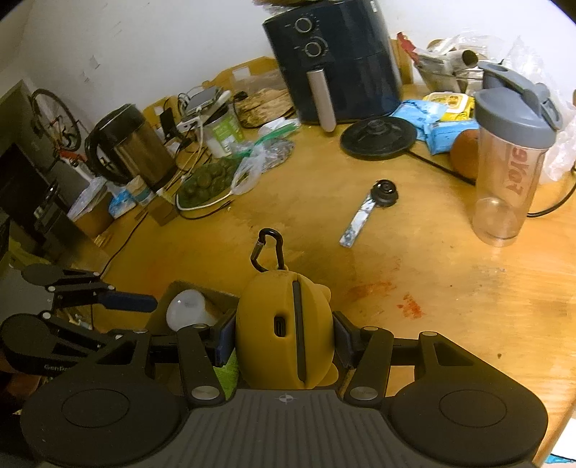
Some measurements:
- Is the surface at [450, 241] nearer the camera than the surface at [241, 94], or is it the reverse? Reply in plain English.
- The surface at [450, 241] is the nearer one.
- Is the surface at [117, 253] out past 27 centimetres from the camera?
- yes
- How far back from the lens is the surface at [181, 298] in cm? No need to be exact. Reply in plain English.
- The surface at [181, 298] sits about 30 centimetres away.
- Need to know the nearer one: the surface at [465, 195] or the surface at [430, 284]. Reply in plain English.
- The surface at [430, 284] is the nearer one.
